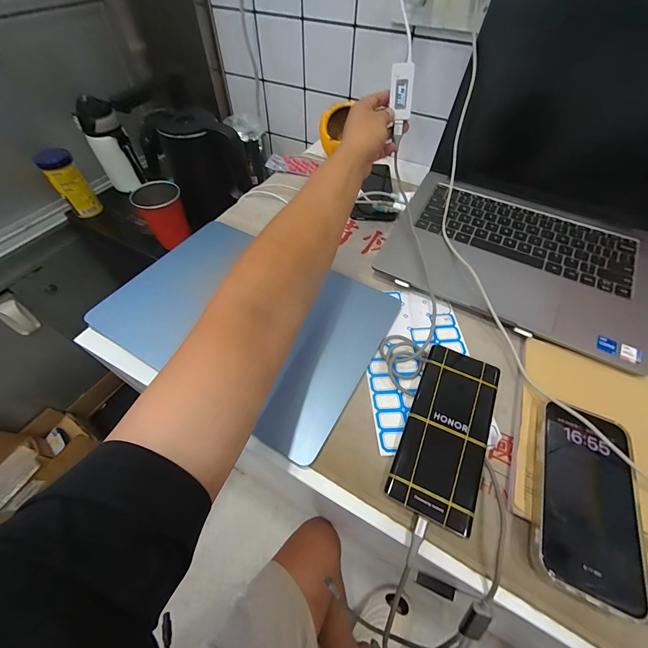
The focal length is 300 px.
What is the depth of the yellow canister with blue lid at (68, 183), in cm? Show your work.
Endpoints: (45, 149), (97, 215)
Real size ~ 17.0 cm
Size in the image = sqrt((97 - 45)**2 + (215 - 149)**2) = 84 px
Depth = focal length * real size / size in the image = 300 * 17.0 / 84 = 60.7 cm
